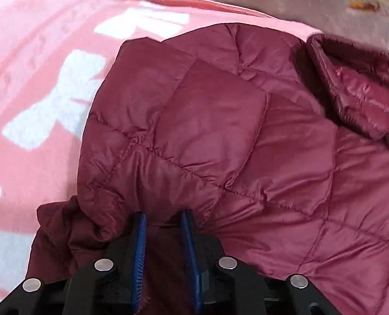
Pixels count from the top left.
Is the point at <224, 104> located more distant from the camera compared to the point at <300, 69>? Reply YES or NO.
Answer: NO
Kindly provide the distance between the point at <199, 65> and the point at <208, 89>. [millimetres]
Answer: approximately 26 mm
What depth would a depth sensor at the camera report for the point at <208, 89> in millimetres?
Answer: approximately 146 mm
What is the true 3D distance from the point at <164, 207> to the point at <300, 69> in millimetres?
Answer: approximately 175 mm
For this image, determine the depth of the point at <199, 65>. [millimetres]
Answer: approximately 158 mm
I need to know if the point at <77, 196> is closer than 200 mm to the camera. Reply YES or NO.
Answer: YES
